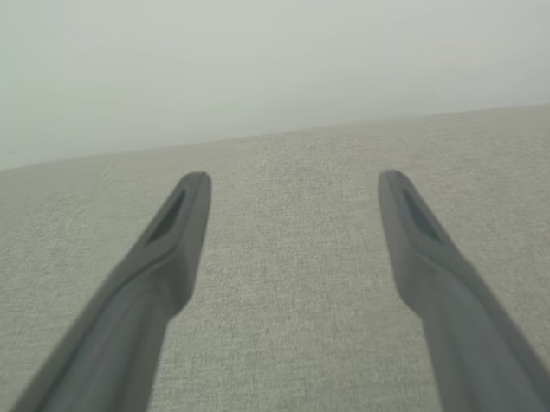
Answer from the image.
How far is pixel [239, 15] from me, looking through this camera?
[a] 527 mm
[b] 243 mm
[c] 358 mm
a
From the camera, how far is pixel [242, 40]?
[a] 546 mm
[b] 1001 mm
a
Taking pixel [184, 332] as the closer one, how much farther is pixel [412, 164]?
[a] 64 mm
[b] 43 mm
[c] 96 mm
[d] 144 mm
c
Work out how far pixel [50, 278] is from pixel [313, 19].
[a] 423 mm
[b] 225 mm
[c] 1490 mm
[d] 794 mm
a
